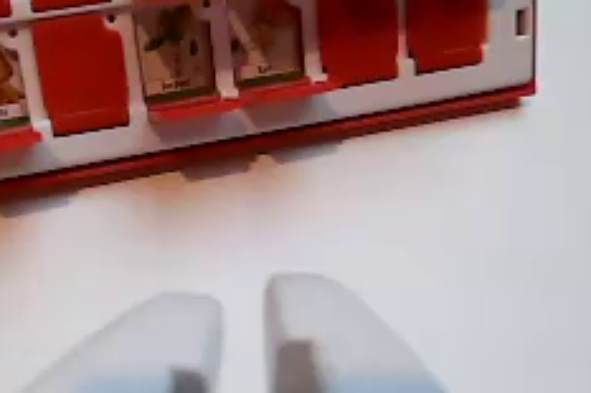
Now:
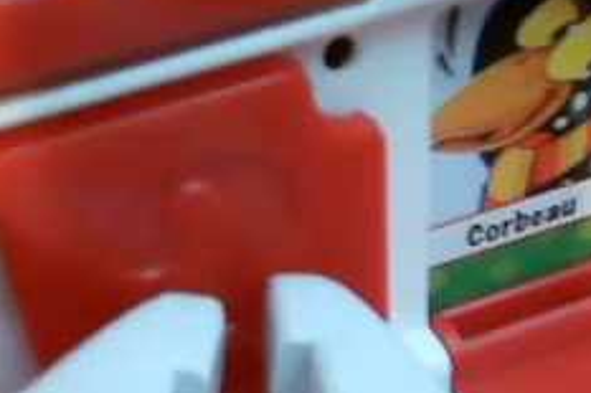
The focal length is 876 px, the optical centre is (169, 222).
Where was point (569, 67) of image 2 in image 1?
out of view
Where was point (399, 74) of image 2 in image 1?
out of view
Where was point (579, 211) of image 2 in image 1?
out of view
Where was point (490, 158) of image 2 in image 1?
out of view
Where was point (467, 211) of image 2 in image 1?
out of view
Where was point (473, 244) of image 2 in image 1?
out of view
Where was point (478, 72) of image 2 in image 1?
out of view
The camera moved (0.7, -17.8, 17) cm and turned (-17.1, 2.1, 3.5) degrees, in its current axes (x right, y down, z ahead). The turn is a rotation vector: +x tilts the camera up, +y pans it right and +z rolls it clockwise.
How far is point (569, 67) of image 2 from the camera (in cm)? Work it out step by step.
Same point in image 1: out of view, so can't triangulate
Depth by eye ~ 7.1 cm
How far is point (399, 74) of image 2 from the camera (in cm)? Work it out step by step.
Same point in image 1: out of view, so can't triangulate
Depth by eye ~ 6.1 cm
